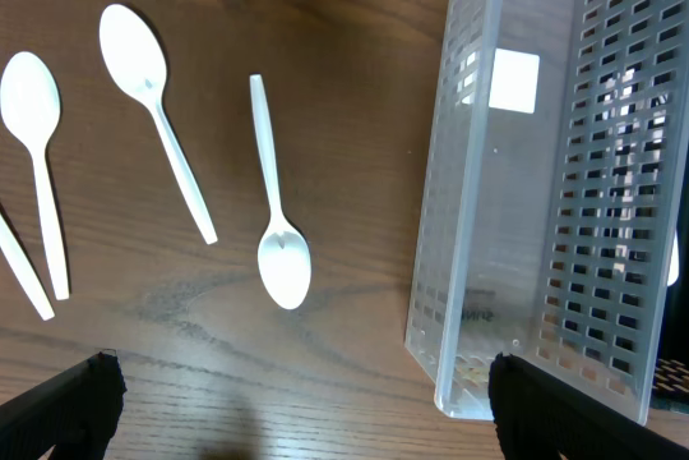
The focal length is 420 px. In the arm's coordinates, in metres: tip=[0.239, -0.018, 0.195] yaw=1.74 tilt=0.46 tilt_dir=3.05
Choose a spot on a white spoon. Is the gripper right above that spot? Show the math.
White spoon: pixel (282, 247)
Where the gripper would land: (262, 274)
Gap right in the image: about 0.013 m
Gap up in the image: about 0.019 m
Image right, in the arm's axes = (cos(yaw), sin(yaw)) = (cos(1.74), sin(1.74)) = (-0.168, 0.986)
Image up, in the arm's axes = (-sin(yaw), cos(yaw)) = (-0.986, -0.168)
Move = gap right * image right + gap up * image up = 0.013 * (-0.168, 0.986) + 0.019 * (-0.986, -0.168) = (-0.021, 0.010) m
Goal = tip + move = (0.239, -0.018) + (-0.021, 0.010) = (0.218, -0.008) m
Length of the move = sqrt((-0.021)^2 + 0.010^2) = 0.023 m
Lined up (within 0.02 m)? 0.023 >= 0.02, so no
